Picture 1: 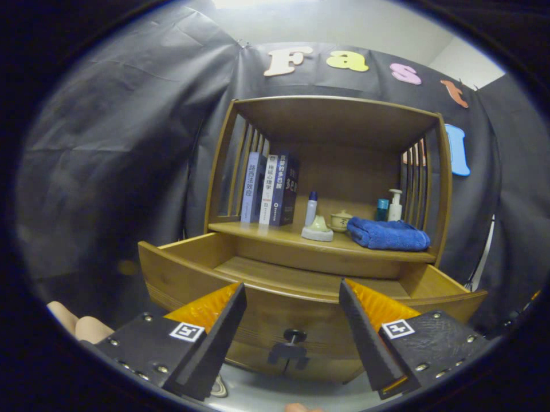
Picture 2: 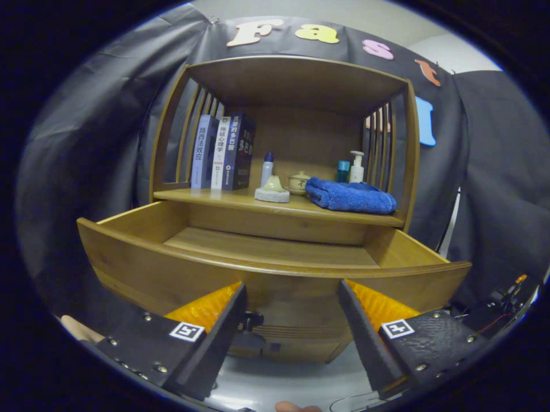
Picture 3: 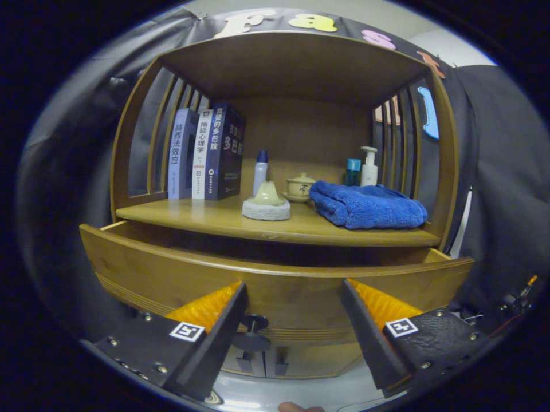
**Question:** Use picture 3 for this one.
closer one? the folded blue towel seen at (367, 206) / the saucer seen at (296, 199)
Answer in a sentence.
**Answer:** Of the folded blue towel seen at (367, 206) and the saucer seen at (296, 199), the shallower in depth is the folded blue towel.

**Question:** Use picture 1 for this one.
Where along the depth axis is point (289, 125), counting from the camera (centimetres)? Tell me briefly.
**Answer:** The distance between the lens and point (289, 125) is 57.5 cm.

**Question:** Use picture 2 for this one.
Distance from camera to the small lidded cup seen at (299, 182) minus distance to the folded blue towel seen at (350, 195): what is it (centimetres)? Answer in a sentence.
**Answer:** The extra depth of the small lidded cup seen at (299, 182) over the folded blue towel seen at (350, 195) is 20.5 cm.

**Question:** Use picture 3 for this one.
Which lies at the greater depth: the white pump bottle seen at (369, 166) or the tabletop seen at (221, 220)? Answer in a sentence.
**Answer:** Looking at the white pump bottle seen at (369, 166) and the tabletop seen at (221, 220), the one further back is the white pump bottle.

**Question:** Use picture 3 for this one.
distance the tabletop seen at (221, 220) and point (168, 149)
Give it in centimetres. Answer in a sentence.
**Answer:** Measured point to point, the tabletop seen at (221, 220) and point (168, 149) are 27.4 cm apart.

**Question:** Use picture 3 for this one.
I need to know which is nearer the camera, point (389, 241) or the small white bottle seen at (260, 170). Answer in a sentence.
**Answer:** Comparing how far point (389, 241) and the small white bottle seen at (260, 170) are from the camera, the nearer is point (389, 241).

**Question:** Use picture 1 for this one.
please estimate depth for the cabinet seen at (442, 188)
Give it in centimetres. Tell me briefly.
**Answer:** The cabinet seen at (442, 188) sits 28.8 cm from the camera.

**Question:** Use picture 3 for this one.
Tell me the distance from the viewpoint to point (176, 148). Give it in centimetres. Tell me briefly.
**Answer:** Measured from the camera, point (176, 148) is 37.2 cm away.

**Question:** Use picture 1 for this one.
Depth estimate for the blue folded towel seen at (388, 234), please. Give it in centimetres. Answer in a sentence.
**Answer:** The blue folded towel seen at (388, 234) sits 33.1 cm from the camera.

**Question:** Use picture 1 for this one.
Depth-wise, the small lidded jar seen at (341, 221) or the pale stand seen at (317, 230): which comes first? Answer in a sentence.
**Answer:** Measured from the camera, the closer of the small lidded jar seen at (341, 221) and the pale stand seen at (317, 230) is the pale stand.

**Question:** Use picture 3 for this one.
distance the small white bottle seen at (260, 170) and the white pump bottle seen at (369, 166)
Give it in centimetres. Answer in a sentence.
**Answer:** The 3D distance between the small white bottle seen at (260, 170) and the white pump bottle seen at (369, 166) comes to 28.0 cm.

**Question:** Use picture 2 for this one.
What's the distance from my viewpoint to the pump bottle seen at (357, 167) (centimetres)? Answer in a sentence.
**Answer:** The distance between the camera and the pump bottle seen at (357, 167) comes out to 54.3 cm.

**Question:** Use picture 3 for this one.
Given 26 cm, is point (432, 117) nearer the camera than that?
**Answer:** No.

